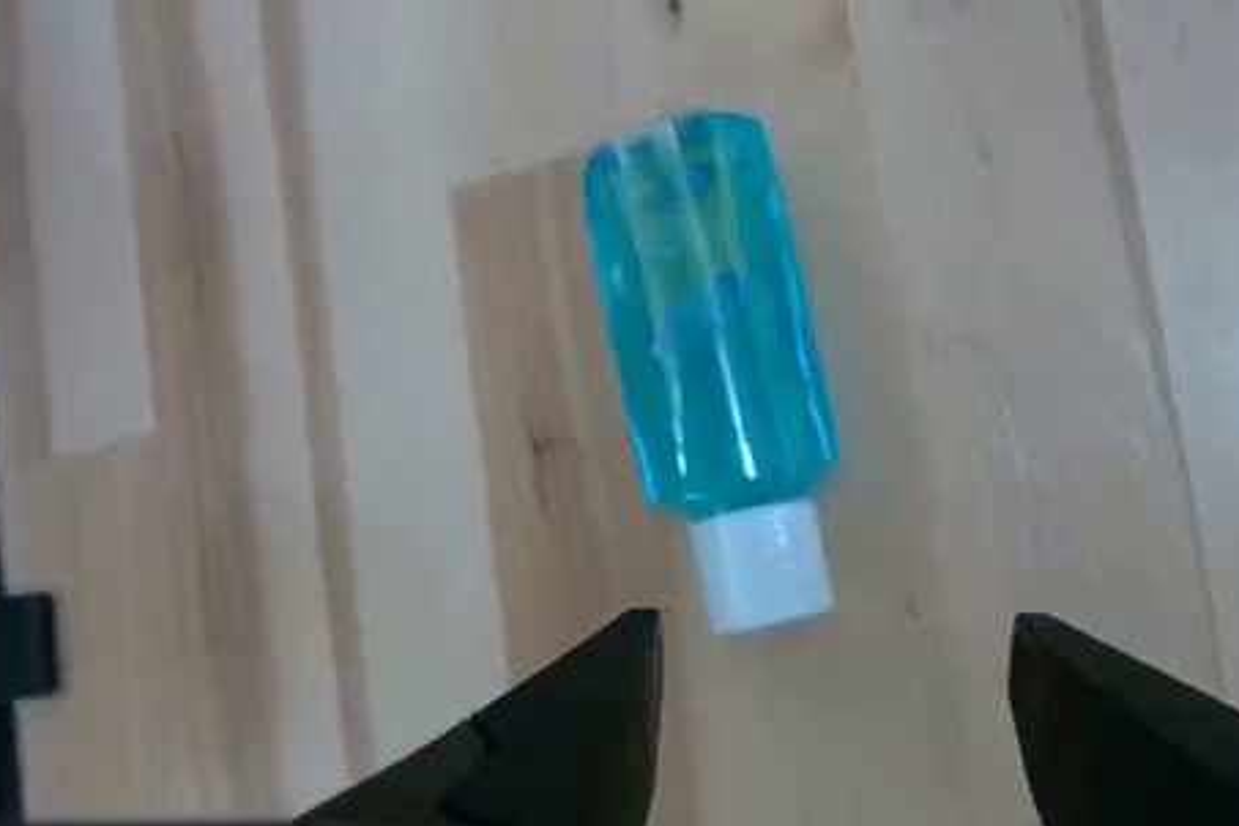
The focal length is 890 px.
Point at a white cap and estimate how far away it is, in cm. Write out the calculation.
Location: (756, 545)
Opposite edges: (700, 581), (825, 553)
Span in pixels = sqrt((825 - 700)^2 + (581 - 553)^2) = 128 px
Real span: about 2.2 cm
Depth = focal length * real span / span in pixels = 890 * 2.2 / 128 = 15.3 cm
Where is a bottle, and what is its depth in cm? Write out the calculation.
Location: (682, 192)
Opposite edges: (666, 121), (775, 626)
Span in pixels = sqrt((775 - 666)^2 + (626 - 121)^2) = 517 px
Real span: about 9.0 cm
Depth = focal length * real span / span in pixels = 890 * 9.0 / 517 = 15.5 cm
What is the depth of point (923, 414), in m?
0.162
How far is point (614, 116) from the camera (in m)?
0.180
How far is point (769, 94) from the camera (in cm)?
17.1
